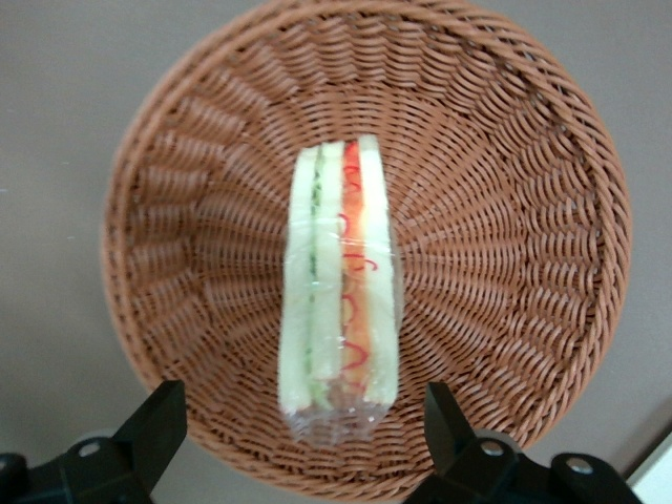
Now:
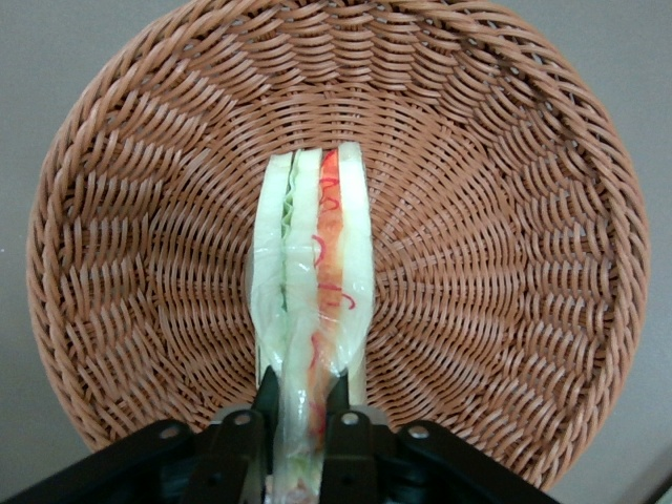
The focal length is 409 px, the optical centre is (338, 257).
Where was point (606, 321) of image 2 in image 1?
[595, 282]
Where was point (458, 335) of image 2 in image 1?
[467, 301]
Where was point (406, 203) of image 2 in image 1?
[418, 185]
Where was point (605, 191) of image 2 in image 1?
[590, 169]
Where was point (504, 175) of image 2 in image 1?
[504, 159]
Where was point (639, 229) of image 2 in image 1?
[622, 200]
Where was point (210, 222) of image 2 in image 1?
[248, 206]
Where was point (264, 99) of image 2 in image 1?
[292, 99]
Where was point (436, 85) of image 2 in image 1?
[442, 81]
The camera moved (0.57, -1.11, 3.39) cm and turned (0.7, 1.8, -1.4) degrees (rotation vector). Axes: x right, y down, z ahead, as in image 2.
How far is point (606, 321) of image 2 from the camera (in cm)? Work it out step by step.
Match in image 1: (595, 282)
Lens distortion: small
Corrected for the turn = (595, 282) rotated by (-0.7, -1.8, 1.4) degrees = (577, 293)
Parallax in x = 577 - 606 = -29 px
Pixels from centre = 577 - 338 = 239 px
Depth = (focal length * move right - pixels from centre * move ahead) / parallax = (409 * 0.57 - 239 * 3.39) / (-29) = (233.13 - 810.21) / (-29) = -577.08 / (-29) = 19.9 cm
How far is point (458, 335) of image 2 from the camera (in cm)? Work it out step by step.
Match in image 1: (467, 301)
Lens distortion: small
Corrected for the turn = (467, 301) rotated by (-0.7, -1.8, 1.4) degrees = (452, 309)
Parallax in y = 309 - 335 = -26 px
Pixels from centre = 309 - 257 = 52 px
Depth = (focal length * move down - pixels from centre * move ahead) / parallax = (409 * (-1.11) - 52 * 3.39) / (-26) = (-453.99 - 176.28) / (-26) = -630.27 / (-26) = 24.2 cm
